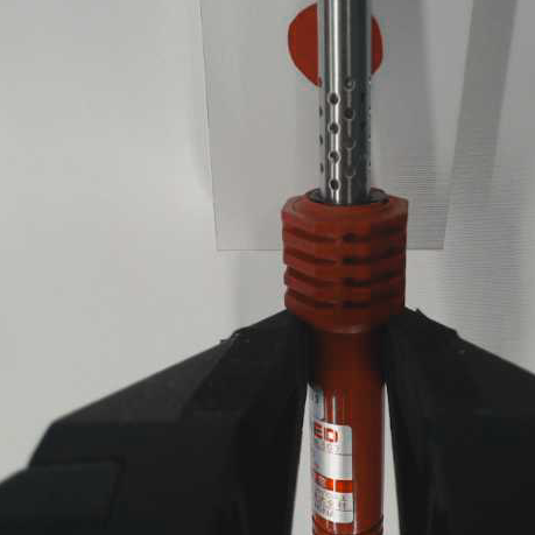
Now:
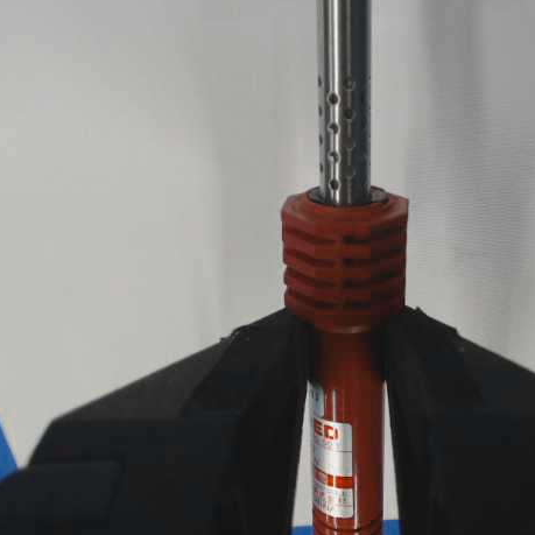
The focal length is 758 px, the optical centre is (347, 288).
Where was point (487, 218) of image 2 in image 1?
hidden
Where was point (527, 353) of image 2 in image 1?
hidden
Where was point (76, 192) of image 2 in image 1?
[101, 376]
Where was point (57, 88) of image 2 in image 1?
[90, 298]
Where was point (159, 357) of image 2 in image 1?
hidden
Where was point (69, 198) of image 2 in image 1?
[94, 381]
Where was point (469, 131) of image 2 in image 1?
hidden
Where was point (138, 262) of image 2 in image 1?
hidden
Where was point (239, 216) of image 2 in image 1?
hidden
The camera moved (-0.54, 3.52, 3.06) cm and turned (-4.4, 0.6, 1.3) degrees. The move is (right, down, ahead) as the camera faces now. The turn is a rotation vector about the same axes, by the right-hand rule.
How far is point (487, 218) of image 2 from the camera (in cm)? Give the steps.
Match in image 1: hidden, so can't triangulate
Estimated depth ≈ 21.3 cm
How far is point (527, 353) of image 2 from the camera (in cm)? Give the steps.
Match in image 1: hidden, so can't triangulate
Estimated depth ≈ 24.9 cm
